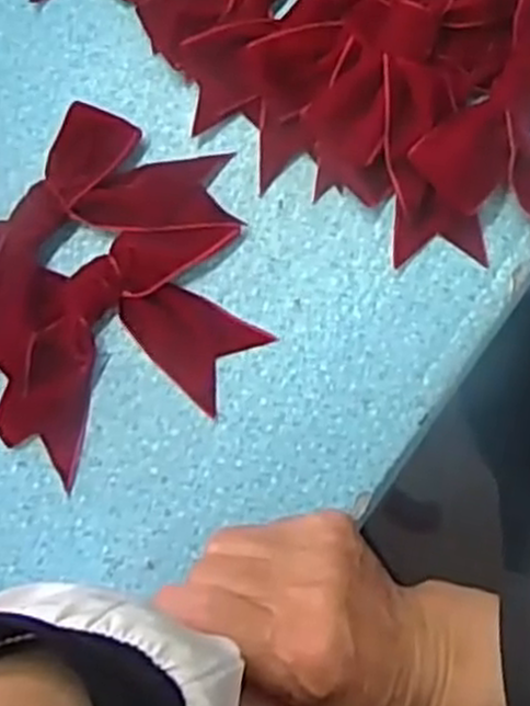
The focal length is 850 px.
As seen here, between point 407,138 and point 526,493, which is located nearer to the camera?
point 407,138

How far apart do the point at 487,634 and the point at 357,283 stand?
14.8cm

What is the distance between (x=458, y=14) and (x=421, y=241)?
4.07 inches

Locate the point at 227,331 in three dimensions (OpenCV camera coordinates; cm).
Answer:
(-1.6, -1.0, 37.7)

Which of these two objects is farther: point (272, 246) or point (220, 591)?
point (272, 246)

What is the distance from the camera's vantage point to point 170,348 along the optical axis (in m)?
0.38

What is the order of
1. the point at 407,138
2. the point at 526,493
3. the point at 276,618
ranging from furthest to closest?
the point at 526,493
the point at 407,138
the point at 276,618

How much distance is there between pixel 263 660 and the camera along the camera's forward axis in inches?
12.04

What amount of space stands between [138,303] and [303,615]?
0.492 ft

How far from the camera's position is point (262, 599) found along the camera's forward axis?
319 millimetres

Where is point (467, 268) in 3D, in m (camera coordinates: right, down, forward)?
(0.090, -0.038, 0.374)

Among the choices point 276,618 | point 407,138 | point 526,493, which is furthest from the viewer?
point 526,493

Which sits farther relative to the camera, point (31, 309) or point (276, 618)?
point (31, 309)

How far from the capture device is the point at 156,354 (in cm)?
38.3

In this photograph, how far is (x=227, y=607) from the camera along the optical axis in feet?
1.03

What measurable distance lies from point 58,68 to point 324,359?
0.622 ft

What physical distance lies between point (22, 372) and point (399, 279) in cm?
16.6

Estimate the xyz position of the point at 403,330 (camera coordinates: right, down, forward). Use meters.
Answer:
(0.061, -0.010, 0.374)

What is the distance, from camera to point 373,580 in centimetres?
34.6

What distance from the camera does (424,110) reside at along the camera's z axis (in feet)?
1.18

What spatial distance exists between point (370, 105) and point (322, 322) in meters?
0.10

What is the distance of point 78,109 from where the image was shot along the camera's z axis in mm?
391

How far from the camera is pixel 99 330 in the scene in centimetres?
38.5
